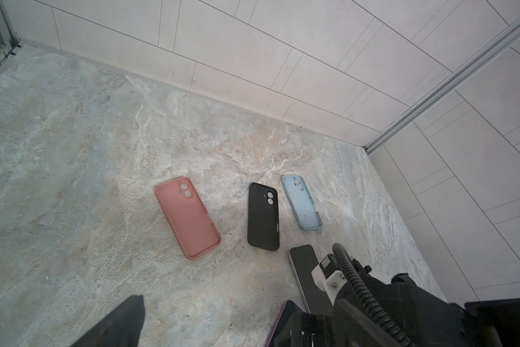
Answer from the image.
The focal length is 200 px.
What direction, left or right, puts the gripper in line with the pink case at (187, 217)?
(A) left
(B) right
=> A
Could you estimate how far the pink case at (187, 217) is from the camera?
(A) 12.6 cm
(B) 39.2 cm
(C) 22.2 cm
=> B
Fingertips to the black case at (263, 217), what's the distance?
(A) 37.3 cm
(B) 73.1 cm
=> A
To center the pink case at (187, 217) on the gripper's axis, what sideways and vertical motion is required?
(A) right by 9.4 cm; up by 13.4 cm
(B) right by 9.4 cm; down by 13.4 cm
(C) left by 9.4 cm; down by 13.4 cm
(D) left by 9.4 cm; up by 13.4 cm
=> C
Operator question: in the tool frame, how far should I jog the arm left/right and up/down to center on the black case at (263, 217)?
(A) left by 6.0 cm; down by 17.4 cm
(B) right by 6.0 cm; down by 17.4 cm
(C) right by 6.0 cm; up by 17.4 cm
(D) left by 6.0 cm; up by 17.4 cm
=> B
